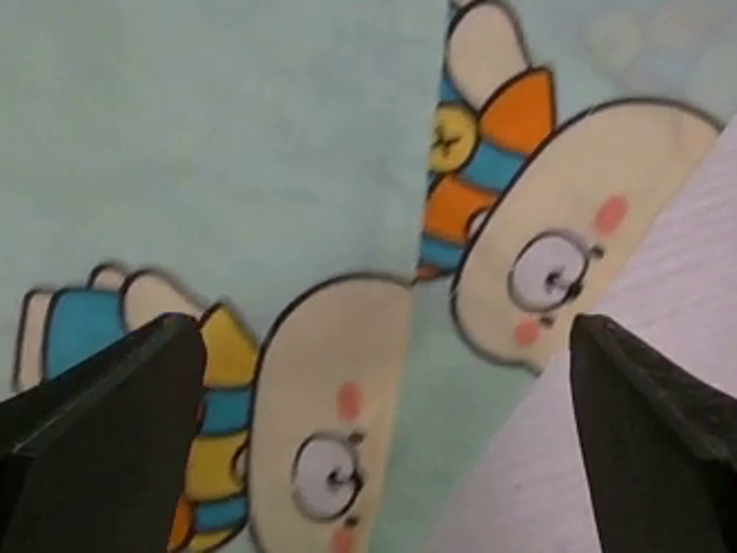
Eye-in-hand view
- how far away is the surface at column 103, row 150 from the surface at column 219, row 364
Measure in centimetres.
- My estimate is 5.4 centimetres.
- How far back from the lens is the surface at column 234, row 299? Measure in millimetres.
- 198 millimetres.
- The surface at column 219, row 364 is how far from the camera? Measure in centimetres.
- Roughly 20.0 centimetres.
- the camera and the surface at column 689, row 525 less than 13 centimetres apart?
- yes
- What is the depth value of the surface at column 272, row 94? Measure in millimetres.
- I'd estimate 189 millimetres.
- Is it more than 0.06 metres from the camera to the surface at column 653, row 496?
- yes
